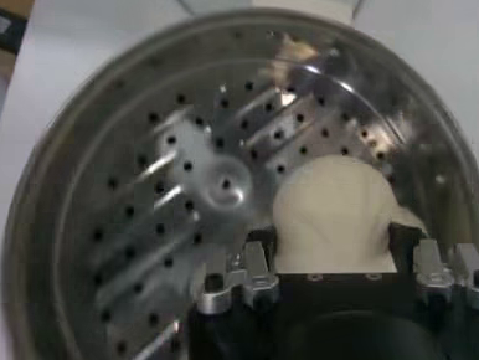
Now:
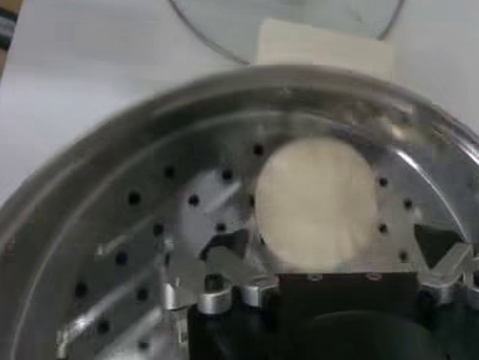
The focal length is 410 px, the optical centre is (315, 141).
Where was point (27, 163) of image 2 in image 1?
[44, 115]
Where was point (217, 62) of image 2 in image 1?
hidden
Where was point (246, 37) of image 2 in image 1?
hidden
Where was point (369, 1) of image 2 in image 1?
out of view
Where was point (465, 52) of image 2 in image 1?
[417, 36]
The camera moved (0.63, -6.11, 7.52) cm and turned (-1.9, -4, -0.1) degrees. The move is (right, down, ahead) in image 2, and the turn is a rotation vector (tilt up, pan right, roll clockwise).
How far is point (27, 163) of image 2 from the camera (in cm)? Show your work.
Match in image 1: (44, 115)
Lens distortion: small
With the camera's turn undone = (44, 115) rotated by (1.9, 4, 0.1) degrees = (83, 102)
Disparity in y = 102 - 163 = -61 px
Pixels from centre = 102 - 141 = -39 px
Depth = (focal length × move down - pixels from centre × move ahead) / disparity = (410 × (-6.11) - (-39) × 7.52) / (-61) = (-2505.1 - (-293.28)) / (-61) = -2211.82 / (-61) = 36.3 cm
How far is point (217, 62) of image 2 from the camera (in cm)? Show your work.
Match in image 1: hidden, so can't triangulate
Depth ≈ 41.3 cm
